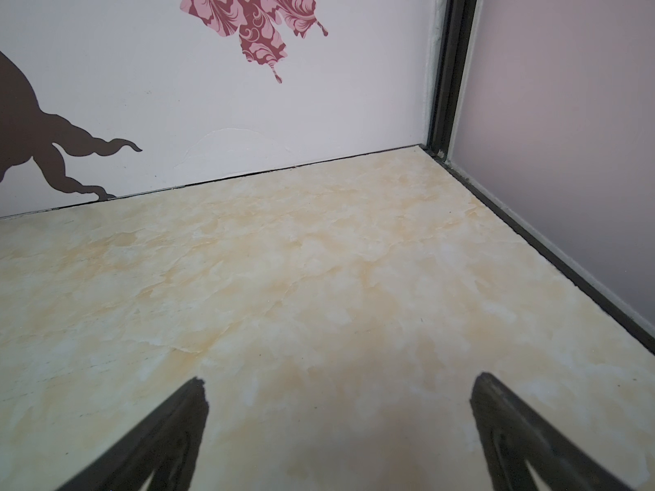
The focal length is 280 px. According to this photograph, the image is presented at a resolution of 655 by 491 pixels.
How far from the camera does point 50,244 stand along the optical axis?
344mm

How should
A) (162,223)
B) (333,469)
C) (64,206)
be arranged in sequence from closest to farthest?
(333,469) < (162,223) < (64,206)

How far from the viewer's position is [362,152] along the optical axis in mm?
491

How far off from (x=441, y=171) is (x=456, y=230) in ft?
0.41

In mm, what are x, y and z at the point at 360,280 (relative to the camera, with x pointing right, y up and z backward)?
(31, -29, -256)

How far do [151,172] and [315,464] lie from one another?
1.481 ft

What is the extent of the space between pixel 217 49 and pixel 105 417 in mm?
406

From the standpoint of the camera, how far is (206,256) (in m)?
0.30

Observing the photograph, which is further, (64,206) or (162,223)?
(64,206)

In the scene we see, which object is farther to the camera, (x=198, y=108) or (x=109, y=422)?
(x=198, y=108)

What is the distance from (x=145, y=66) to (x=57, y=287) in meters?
0.28

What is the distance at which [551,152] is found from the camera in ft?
0.98

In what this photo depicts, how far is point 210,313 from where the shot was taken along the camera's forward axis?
9.71 inches

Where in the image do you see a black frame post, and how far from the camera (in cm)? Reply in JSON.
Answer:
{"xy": [450, 72], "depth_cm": 40.3}

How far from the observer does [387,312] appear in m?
0.23

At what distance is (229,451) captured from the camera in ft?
0.57

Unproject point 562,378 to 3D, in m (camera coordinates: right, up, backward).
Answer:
(0.155, -0.082, -0.179)

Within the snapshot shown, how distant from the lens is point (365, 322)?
0.737 ft
